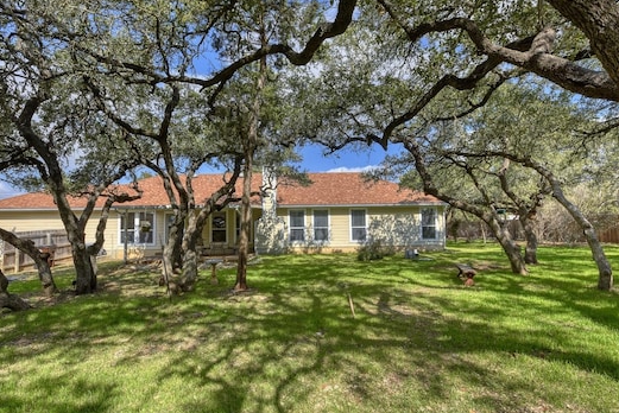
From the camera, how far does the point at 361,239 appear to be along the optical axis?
61.4ft

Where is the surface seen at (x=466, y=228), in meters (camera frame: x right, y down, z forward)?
(14.37, 2.02, 30.83)

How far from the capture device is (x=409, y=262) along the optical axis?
13.7m

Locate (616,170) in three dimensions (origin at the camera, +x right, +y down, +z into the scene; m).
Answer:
(9.73, -1.15, 10.61)

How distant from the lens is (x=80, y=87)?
7.95 meters

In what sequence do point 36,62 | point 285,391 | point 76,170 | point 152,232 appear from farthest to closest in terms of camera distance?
point 152,232
point 76,170
point 36,62
point 285,391

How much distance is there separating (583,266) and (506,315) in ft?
27.4

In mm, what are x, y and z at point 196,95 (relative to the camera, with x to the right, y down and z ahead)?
(-3236, -3190, 9866)

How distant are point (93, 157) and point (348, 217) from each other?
12432 millimetres

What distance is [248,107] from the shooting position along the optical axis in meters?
9.83

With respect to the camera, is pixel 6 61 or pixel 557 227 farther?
pixel 557 227

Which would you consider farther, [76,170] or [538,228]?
[538,228]

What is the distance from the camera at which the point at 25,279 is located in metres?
11.4

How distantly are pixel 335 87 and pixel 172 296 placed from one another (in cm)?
697

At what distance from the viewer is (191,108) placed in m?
10.3

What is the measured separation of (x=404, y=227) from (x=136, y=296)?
14.0 metres

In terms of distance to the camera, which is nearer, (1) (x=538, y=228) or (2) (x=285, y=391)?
(2) (x=285, y=391)

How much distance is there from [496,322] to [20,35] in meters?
9.73

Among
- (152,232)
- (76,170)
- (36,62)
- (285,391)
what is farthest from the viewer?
(152,232)

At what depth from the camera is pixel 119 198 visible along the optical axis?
1006 centimetres

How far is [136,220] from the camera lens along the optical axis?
17552mm

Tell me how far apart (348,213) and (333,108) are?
31.7 ft

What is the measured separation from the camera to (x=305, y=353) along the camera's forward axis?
4.28m
